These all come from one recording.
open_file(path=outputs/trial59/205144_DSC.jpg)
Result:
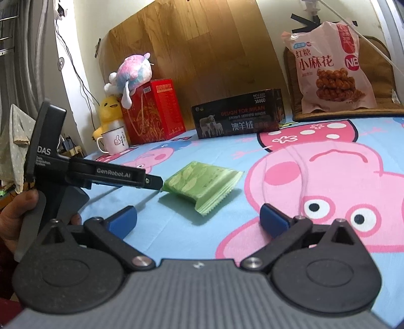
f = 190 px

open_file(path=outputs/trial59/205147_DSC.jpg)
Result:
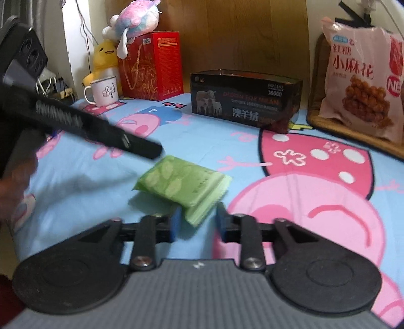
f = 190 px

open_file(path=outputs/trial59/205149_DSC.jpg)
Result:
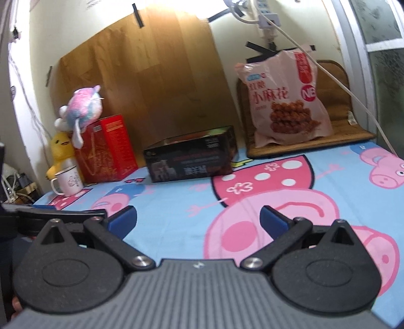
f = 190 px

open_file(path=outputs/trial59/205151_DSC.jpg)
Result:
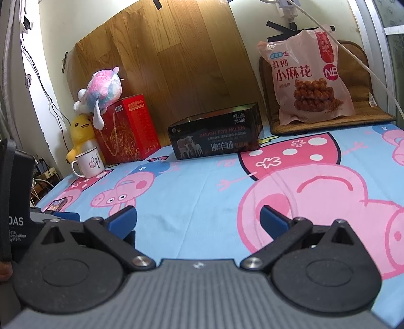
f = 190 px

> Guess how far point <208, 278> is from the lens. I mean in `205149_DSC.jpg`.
approx. 4.9 centimetres
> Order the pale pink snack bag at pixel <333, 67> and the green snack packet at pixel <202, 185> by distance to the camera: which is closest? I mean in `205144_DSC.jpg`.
the green snack packet
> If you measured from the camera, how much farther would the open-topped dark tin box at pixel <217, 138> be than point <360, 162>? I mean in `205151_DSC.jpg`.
approx. 19.0 centimetres
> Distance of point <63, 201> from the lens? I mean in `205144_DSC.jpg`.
approx. 16.9 centimetres
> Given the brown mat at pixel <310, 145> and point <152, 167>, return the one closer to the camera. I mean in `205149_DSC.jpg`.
the brown mat at pixel <310, 145>
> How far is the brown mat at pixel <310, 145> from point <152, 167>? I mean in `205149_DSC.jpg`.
approx. 36.8 centimetres
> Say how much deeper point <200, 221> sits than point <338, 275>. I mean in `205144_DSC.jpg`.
approx. 12.9 centimetres
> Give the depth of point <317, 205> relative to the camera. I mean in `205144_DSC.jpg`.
approx. 13.3 centimetres
